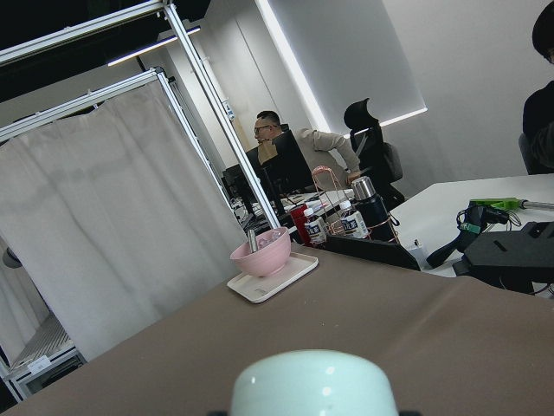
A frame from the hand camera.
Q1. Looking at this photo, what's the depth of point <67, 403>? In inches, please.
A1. approximately 39.7 inches

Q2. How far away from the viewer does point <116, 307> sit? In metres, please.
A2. approximately 1.789 metres

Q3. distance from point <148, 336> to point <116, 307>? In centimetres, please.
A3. approximately 67.3 centimetres

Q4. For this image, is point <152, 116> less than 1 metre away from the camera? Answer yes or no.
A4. no

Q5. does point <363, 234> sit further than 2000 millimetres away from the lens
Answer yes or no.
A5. no

